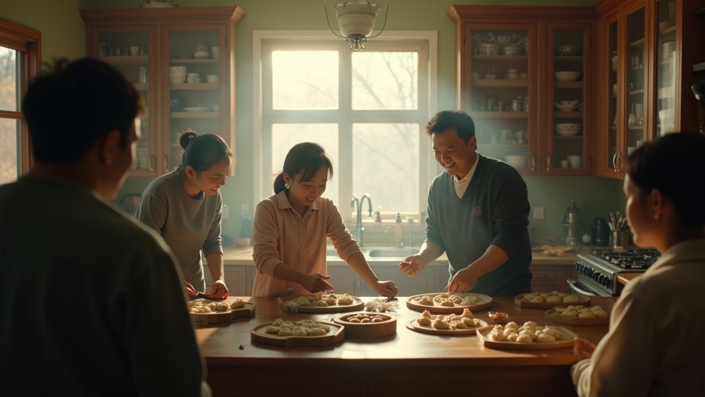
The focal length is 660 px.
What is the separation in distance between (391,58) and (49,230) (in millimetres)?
4177

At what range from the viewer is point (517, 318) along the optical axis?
2.47 meters

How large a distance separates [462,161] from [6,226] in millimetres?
2199

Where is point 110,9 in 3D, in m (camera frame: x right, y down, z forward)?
(-1.70, -1.33, 4.66)

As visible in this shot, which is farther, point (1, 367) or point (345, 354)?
point (345, 354)

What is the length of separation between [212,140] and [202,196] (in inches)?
12.1

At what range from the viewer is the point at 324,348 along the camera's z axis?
7.00 feet

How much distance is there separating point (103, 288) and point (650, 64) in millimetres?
3648

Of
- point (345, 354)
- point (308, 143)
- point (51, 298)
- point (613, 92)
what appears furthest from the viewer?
point (613, 92)

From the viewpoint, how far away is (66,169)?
46.6 inches

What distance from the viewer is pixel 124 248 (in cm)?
112

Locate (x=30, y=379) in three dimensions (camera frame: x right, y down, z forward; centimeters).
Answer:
(-57, 32, 116)

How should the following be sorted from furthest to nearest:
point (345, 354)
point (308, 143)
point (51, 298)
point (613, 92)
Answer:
point (613, 92) → point (308, 143) → point (345, 354) → point (51, 298)

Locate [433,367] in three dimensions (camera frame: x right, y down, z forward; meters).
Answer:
(0.25, 0.52, 2.05)

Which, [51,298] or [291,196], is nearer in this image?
[51,298]

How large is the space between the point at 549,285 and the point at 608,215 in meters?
1.00

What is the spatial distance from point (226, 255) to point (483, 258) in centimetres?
222

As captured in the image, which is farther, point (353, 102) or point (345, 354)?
point (353, 102)

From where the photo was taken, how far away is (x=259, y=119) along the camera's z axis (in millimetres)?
5012

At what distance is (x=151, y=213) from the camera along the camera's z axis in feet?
9.54

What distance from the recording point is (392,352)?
6.82 ft

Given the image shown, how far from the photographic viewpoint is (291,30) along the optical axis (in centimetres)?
493

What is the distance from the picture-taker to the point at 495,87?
4.79 metres
